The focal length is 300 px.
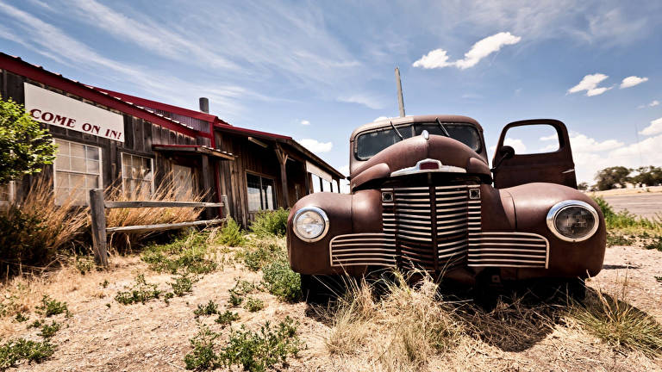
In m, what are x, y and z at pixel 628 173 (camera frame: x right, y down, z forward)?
(50.13, -2.10, 50.53)

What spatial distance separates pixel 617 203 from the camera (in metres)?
20.5

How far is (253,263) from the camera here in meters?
4.41

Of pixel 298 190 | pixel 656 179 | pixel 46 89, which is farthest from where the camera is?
pixel 656 179

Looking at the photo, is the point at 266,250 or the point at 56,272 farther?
the point at 266,250

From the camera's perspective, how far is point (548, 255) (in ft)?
6.88

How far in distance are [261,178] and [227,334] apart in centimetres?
1050

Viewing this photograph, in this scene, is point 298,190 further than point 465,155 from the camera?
Yes

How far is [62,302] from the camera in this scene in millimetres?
2949

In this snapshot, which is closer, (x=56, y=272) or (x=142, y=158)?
(x=56, y=272)

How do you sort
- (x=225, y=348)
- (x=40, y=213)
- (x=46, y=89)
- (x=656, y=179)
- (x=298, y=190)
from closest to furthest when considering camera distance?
(x=225, y=348), (x=40, y=213), (x=46, y=89), (x=298, y=190), (x=656, y=179)

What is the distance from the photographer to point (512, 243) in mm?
2168

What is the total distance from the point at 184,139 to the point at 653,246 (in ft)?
35.3

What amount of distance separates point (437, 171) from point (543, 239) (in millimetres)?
880

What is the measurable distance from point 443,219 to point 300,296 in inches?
62.2

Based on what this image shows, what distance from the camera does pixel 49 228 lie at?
4125 mm

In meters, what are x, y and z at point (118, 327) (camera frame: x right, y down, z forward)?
(-1.73, 1.16, 2.45)

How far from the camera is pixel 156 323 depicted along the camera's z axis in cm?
250

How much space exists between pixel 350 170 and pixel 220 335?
2.30 m

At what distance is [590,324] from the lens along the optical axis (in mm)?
2053

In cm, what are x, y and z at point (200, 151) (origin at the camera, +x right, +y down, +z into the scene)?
(-330, -88, 759)

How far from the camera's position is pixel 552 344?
6.35ft

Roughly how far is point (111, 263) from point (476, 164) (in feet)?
16.0
